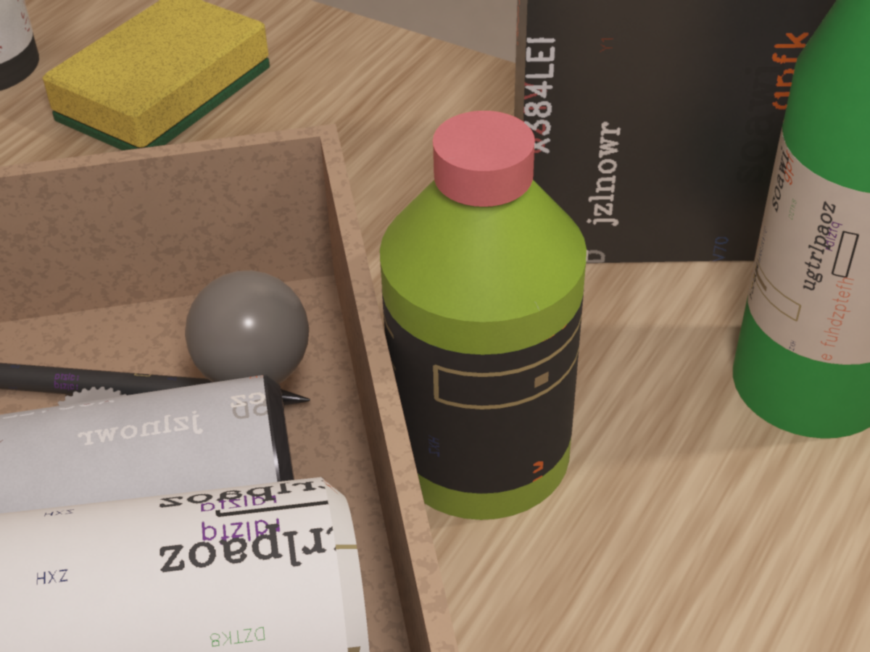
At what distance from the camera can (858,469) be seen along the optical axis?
0.46 metres

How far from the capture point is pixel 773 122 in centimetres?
49.4

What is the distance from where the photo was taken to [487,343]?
0.39 metres

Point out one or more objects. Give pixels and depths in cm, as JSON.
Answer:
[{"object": "bottle", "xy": [484, 322], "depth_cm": 38.1}]

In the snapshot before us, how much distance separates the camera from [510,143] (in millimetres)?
373

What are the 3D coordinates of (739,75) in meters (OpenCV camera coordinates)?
(0.115, -0.094, 0.479)

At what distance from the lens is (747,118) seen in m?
0.49

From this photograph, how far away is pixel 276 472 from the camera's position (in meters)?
0.39

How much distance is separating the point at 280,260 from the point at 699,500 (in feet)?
0.65

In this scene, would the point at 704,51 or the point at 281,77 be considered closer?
the point at 704,51

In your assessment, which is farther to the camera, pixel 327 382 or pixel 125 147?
pixel 125 147

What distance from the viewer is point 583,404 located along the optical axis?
488 mm

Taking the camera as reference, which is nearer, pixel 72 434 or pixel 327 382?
pixel 72 434

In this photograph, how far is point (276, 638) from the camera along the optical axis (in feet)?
1.05

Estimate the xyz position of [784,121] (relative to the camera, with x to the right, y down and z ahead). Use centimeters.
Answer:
(11.4, -6.7, 41.5)

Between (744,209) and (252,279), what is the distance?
21.3 centimetres

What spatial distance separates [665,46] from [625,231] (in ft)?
0.29

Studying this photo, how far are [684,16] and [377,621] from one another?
0.789ft
